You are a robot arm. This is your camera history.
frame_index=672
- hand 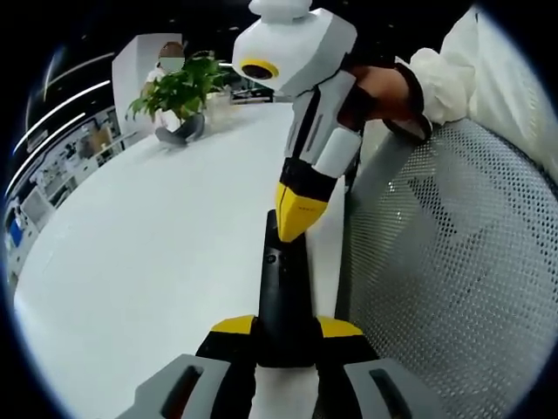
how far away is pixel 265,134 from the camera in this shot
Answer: About 18.4 inches.
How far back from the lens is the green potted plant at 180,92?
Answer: About 15.7 inches.
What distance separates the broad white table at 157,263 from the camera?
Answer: About 6.3 inches.
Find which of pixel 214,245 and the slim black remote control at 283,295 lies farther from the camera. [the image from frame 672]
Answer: Pixel 214,245.
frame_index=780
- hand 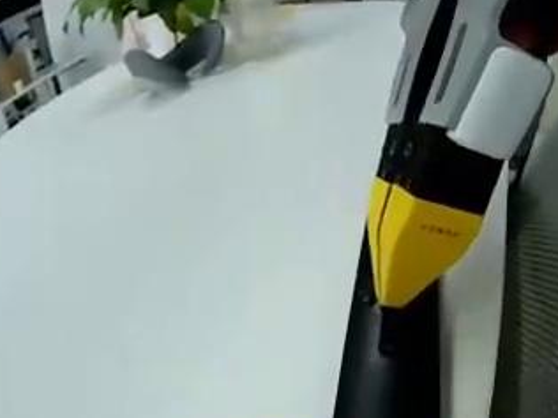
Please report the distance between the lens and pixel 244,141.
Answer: About 13.1 inches.
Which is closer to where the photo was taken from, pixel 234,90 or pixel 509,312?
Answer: Pixel 509,312.
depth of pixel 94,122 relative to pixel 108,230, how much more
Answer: About 10.2 inches.
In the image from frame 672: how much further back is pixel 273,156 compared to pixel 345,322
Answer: About 10.0 inches.
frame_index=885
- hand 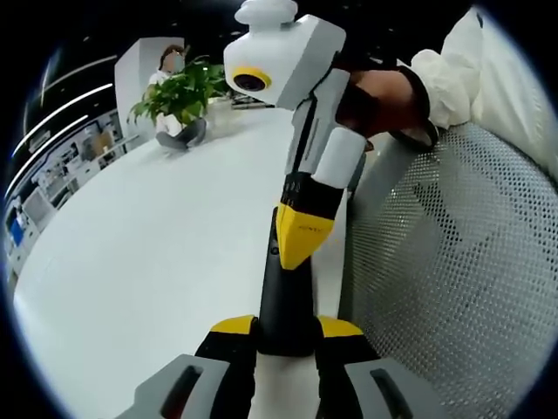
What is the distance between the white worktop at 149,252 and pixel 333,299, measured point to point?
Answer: About 8.2 inches.
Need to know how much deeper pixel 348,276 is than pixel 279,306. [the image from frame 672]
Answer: About 2.1 inches.
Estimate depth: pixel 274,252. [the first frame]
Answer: About 6.2 inches.
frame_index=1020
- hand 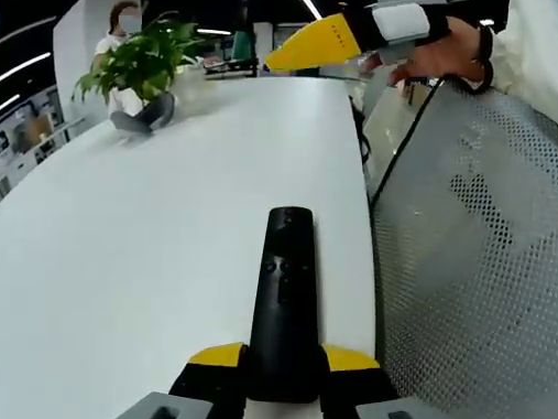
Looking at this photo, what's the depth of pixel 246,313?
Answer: About 5.5 inches.
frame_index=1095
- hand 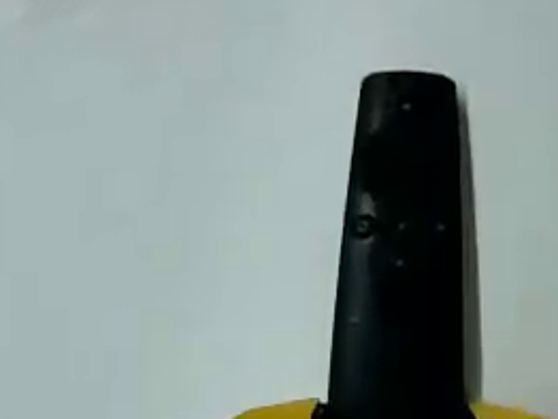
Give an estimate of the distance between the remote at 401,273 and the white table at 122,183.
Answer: About 6.4 inches.
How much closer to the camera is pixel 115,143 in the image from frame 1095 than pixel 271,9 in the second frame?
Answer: 13.5 inches.
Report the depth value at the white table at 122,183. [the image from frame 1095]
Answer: About 9.0 inches.
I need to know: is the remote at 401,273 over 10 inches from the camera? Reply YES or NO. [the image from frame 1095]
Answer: NO.
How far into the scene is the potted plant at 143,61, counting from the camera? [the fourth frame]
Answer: About 16.4 inches.
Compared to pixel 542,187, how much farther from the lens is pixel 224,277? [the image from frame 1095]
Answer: About 1.6 inches.
